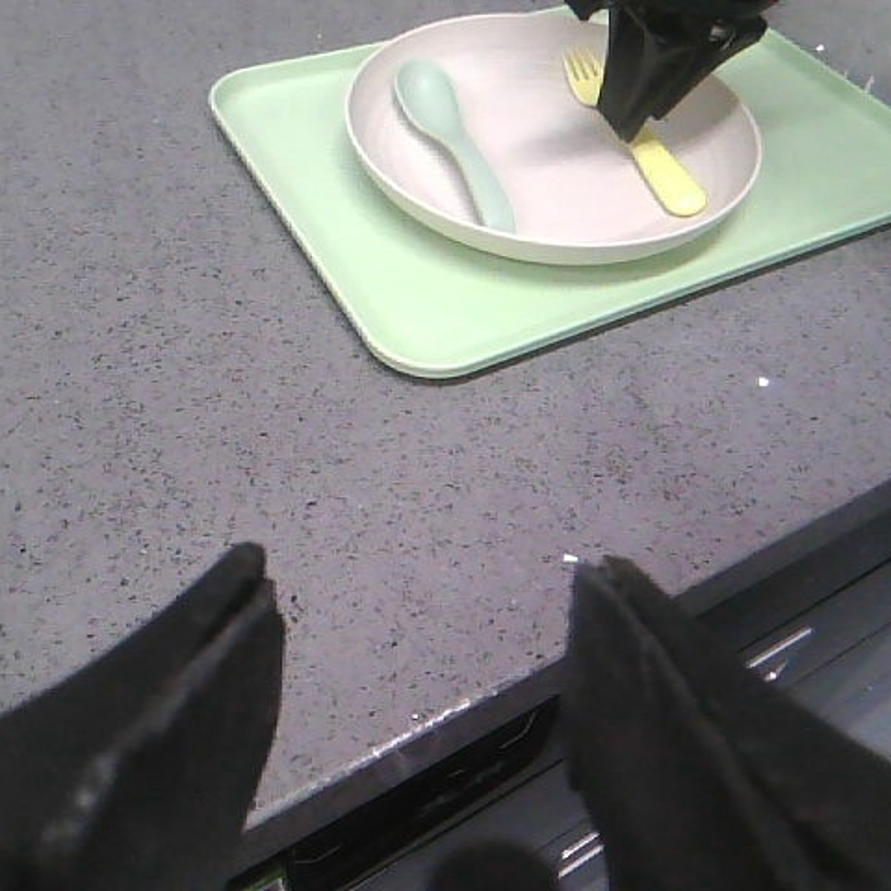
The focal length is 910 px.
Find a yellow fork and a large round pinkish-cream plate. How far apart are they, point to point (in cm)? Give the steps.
Yellow fork: at (676, 190), depth ≈ 49.1 cm
Large round pinkish-cream plate: at (585, 208), depth ≈ 47.9 cm
Difference in the image plane ≈ 5.2 cm
Depth difference = 49.1 − 47.9 = 1.2 cm
Distance = √(difference in the image plane² + depth difference²) = √(5.2² + 1.2²) = 5.3 cm
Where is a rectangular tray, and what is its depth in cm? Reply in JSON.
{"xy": [437, 307], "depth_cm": 42.6}
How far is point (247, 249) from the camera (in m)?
0.448
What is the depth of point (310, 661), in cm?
31.0
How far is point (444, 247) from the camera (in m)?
0.454
